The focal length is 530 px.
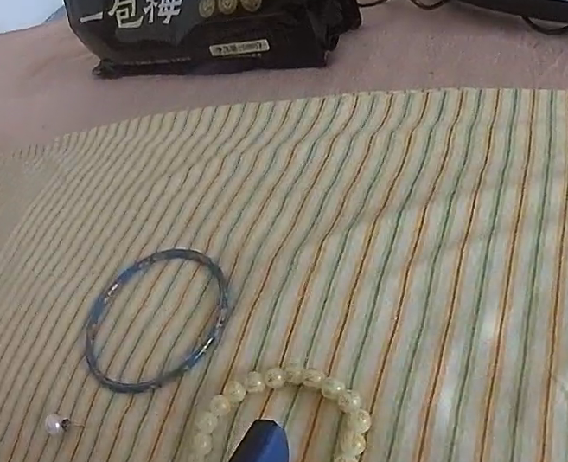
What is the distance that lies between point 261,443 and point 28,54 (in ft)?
2.079

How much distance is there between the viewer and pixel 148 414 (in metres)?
0.188

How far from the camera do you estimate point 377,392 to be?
165 millimetres

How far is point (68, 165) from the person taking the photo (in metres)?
0.336

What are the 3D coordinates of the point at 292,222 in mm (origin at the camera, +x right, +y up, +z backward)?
(4, 3, -229)

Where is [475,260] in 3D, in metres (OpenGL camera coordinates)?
(0.070, -0.011, -0.186)

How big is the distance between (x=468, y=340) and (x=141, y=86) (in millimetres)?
319

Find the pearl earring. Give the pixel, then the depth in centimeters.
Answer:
[56, 426], 19.4 centimeters

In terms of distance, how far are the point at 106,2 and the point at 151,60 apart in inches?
2.60

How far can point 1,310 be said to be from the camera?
0.260 meters

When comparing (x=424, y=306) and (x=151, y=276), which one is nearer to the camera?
(x=424, y=306)

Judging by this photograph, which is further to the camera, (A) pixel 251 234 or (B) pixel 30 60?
(B) pixel 30 60

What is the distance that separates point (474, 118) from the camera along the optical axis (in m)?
0.244

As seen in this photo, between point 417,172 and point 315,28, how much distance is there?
0.136m

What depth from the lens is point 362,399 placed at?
165mm

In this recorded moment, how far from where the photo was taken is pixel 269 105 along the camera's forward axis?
0.299 m

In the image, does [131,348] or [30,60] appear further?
[30,60]

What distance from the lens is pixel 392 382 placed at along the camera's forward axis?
16.6 cm
